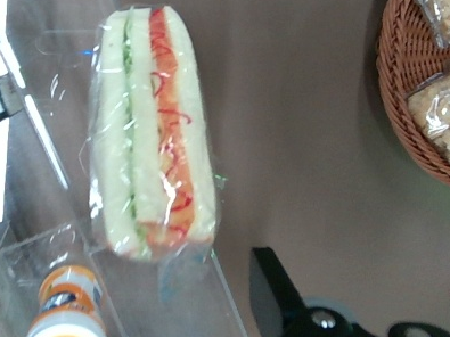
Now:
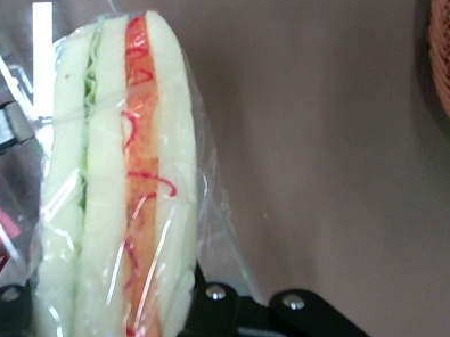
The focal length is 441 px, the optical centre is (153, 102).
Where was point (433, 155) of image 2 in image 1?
[372, 153]
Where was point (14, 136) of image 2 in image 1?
[4, 109]
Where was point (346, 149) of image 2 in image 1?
[299, 144]
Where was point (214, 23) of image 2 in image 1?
[189, 18]
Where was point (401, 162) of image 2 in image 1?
[345, 158]
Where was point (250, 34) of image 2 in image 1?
[221, 32]
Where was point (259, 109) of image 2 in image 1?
[224, 102]
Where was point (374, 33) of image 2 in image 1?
[331, 40]
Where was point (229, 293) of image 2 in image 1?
on the gripper
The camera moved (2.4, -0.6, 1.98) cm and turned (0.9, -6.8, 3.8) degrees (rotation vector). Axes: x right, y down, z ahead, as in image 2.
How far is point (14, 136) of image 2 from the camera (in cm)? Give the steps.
Match in image 1: (4, 109)
Lens distortion: small
With the camera's turn undone = (4, 109) rotated by (-0.9, 6.8, -3.8) degrees = (61, 123)
Parallax in x = 61 - 14 = 47 px
Pixels from centre = 61 - 153 = -92 px
Depth = (focal length * move right - pixels from centre * move ahead) / parallax = (441 * 2.4 - (-92) * 1.98) / 47 = (1058.4 - (-182.16)) / 47 = 1240.56 / 47 = 26.4 cm
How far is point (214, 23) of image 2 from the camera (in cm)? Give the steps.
Match in image 1: (189, 18)
Lens distortion: small
With the camera's turn undone = (189, 18) rotated by (-0.9, 6.8, -3.8) degrees = (237, 20)
Parallax in x = 237 - 214 = 23 px
Pixels from centre = 237 - 153 = 84 px
Depth = (focal length * move right - pixels from centre * move ahead) / parallax = (441 * 2.4 - 84 * 1.98) / 23 = (1058.4 - 166.32) / 23 = 892.08 / 23 = 38.8 cm
